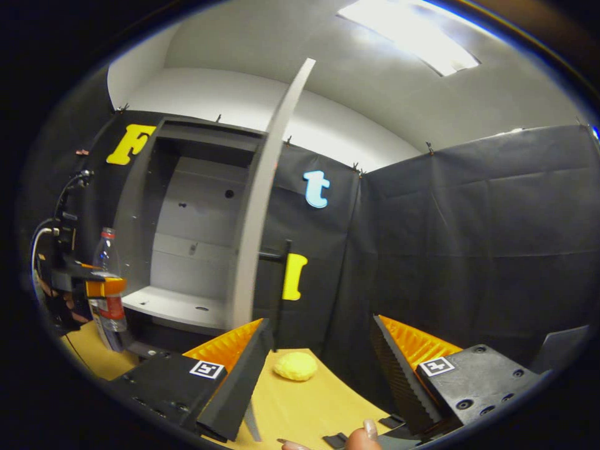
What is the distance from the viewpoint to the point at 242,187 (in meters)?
0.82

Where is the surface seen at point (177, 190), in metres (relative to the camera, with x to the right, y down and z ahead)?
(-0.508, -0.160, 0.712)

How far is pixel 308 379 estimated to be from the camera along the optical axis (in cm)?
60.8

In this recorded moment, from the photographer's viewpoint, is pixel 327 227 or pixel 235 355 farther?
pixel 327 227

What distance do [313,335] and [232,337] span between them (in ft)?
4.06

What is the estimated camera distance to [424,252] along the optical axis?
2.710 feet

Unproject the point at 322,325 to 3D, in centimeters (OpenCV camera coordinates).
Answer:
(13.1, 72.8, 113.6)

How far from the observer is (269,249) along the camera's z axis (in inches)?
42.63

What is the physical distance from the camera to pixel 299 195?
1.19 m

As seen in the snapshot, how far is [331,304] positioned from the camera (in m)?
1.18

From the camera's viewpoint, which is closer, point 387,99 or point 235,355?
point 235,355

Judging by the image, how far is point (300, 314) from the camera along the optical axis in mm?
1100

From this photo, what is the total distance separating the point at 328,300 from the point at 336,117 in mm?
1785

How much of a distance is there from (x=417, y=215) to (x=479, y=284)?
519mm

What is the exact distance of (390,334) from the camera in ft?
0.33

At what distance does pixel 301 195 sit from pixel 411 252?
28.48 inches

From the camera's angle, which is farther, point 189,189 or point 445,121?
point 445,121

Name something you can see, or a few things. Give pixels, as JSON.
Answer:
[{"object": "table", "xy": [294, 406]}, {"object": "bottle", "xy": [112, 309]}]
